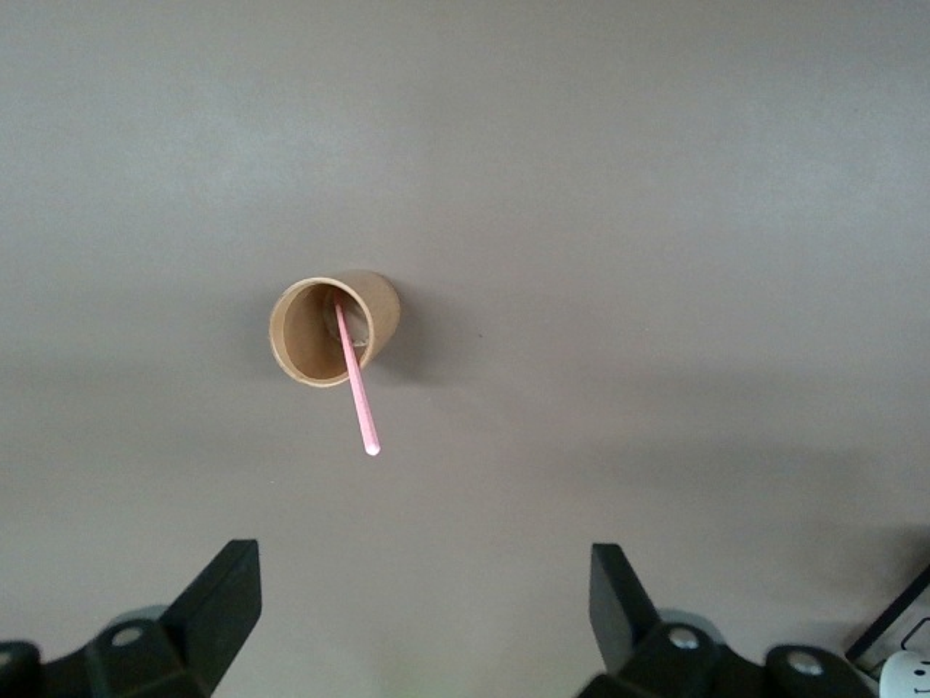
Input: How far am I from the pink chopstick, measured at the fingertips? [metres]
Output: Right now, the pink chopstick is 0.207 metres from the gripper tips.
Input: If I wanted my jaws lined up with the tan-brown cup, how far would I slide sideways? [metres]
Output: With respect to the gripper tips, the lateral displacement of the tan-brown cup is 0.123 metres left.
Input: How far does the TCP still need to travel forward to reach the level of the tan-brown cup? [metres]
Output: The forward offset of the tan-brown cup from the gripper's fingertips along the gripper's pointing direction is 0.316 metres.
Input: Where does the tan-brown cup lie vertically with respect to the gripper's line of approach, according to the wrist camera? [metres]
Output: In tool coordinates, the vertical delta from the gripper's pointing axis to the tan-brown cup is 0.038 metres up.
